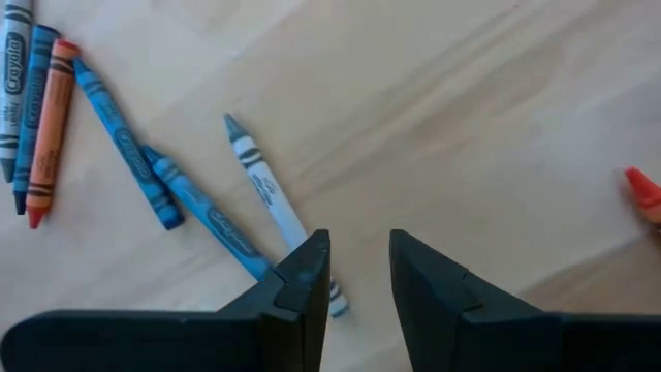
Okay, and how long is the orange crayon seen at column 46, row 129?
9.1 centimeters
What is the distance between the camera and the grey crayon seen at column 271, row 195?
13.4 centimeters
